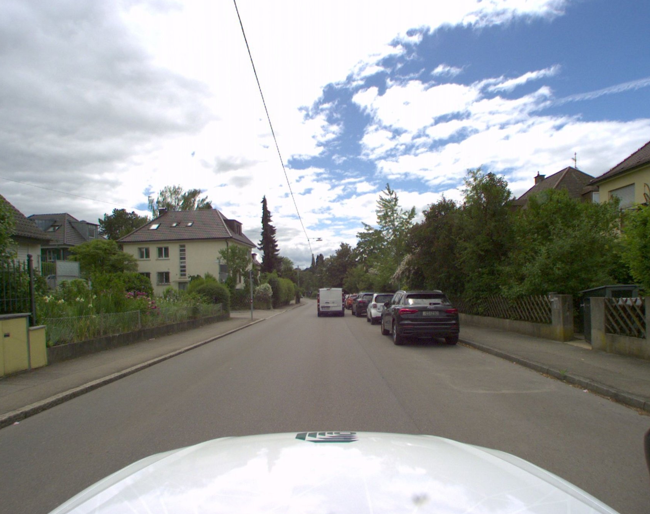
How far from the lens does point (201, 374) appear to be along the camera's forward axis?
6745 mm

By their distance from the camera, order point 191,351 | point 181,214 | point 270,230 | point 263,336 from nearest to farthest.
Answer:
point 191,351, point 263,336, point 181,214, point 270,230

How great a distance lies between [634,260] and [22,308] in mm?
12448

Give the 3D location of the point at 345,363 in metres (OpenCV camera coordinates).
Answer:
(0.43, 2.24, 7.74)

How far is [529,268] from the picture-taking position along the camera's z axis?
10.7 meters

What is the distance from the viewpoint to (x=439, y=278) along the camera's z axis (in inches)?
714

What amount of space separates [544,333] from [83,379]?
10918mm

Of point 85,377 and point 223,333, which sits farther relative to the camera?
point 223,333

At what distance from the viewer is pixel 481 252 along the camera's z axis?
45.3 feet

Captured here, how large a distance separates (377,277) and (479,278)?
63.4 feet

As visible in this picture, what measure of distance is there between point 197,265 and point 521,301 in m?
34.3

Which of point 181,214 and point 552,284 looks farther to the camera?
point 181,214

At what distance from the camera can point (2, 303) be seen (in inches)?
286

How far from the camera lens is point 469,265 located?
47.8 ft

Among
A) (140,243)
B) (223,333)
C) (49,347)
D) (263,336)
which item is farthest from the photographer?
(140,243)

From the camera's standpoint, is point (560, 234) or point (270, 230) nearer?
point (560, 234)

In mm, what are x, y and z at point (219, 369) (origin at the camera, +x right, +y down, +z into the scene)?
(-2097, 2221, 7188)

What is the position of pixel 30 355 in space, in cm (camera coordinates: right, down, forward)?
(-585, 193, 714)

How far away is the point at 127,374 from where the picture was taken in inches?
284

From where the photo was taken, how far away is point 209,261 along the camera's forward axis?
129ft

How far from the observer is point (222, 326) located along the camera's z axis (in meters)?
17.3

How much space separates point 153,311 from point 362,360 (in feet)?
29.6

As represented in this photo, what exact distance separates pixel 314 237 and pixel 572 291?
22038 mm
